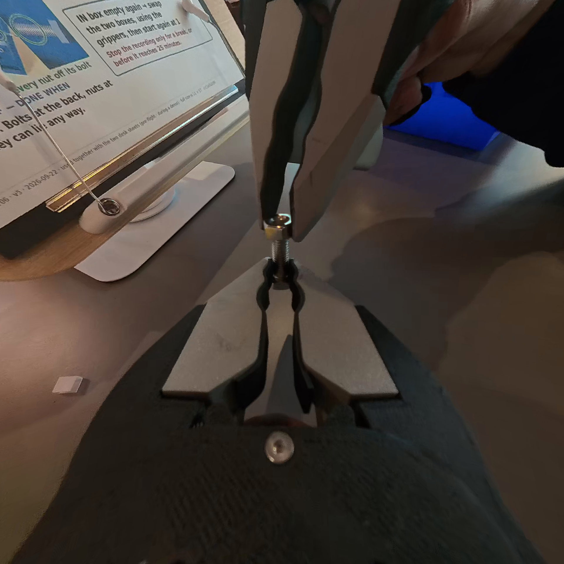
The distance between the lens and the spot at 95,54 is 0.167m.
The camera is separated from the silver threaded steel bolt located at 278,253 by 0.129m.
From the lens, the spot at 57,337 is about 0.210m away.
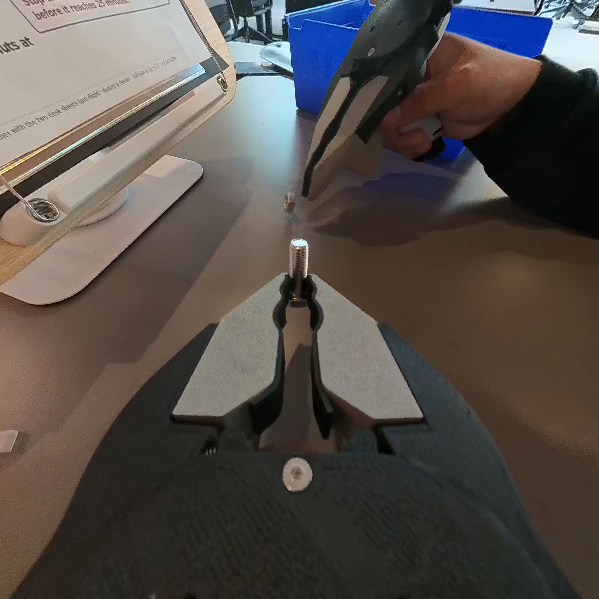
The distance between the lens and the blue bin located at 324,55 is 0.329m.
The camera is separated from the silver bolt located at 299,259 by 0.128m.
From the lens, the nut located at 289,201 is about 0.260m away.
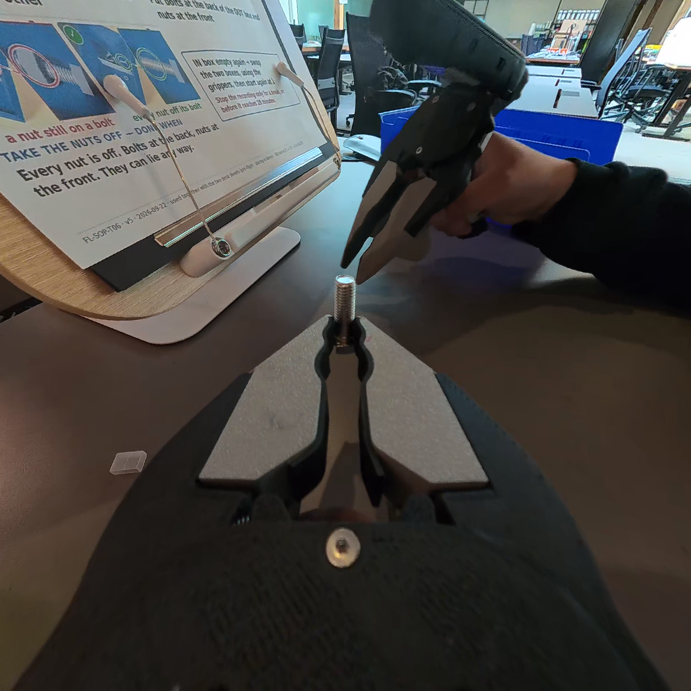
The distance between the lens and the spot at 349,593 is 0.045m.
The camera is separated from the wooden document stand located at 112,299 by 0.141m.
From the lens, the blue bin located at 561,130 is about 0.458m away.
